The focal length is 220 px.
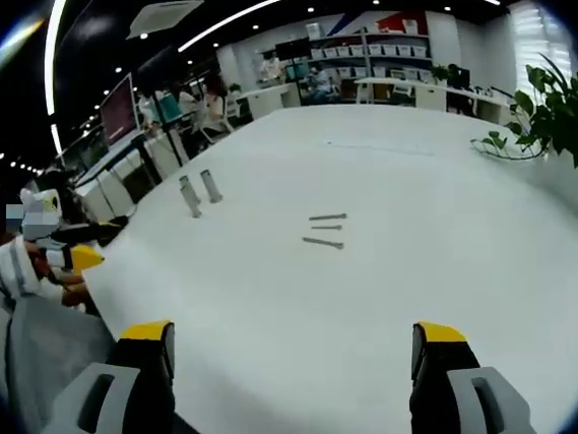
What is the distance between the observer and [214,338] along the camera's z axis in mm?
184

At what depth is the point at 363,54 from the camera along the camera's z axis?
11.770 ft

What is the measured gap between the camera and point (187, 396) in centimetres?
13.3

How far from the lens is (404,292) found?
7.24 inches

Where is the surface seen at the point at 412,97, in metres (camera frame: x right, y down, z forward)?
(2.414, -2.394, 3.233)

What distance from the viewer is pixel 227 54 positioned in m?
4.419

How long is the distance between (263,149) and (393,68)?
4854 mm

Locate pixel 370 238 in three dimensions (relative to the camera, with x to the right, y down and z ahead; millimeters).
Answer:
(100, 25, 251)

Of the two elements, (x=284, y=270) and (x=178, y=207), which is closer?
(x=284, y=270)

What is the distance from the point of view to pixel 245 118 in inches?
138.07

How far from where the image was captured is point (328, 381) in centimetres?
13.5

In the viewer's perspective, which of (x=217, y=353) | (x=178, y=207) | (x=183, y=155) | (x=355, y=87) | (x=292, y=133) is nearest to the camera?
(x=217, y=353)

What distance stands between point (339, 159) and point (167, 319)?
1.396 ft

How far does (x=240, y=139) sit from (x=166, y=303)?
2.093ft

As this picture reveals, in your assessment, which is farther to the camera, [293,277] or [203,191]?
[203,191]

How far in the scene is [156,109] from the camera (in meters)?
1.479

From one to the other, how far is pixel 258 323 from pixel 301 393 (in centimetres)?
8.3

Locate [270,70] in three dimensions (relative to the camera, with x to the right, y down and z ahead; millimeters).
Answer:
(-374, -3118, 3799)

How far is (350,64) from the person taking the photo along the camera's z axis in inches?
153.07

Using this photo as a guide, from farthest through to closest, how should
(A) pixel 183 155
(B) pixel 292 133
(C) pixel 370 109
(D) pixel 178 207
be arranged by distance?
1. (A) pixel 183 155
2. (C) pixel 370 109
3. (B) pixel 292 133
4. (D) pixel 178 207

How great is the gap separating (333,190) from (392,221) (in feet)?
0.383

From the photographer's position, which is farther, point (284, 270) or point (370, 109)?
point (370, 109)

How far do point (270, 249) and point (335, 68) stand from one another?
533.7 centimetres
